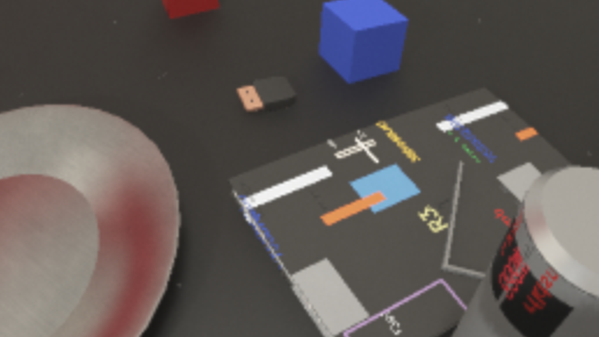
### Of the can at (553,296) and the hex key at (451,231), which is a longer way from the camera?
hex key

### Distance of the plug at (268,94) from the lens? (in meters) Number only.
0.376

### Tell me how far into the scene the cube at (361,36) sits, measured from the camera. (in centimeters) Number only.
37.4

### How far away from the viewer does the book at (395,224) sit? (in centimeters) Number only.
28.9

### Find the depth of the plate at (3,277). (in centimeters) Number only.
27.1

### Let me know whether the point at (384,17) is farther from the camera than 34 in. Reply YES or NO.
NO

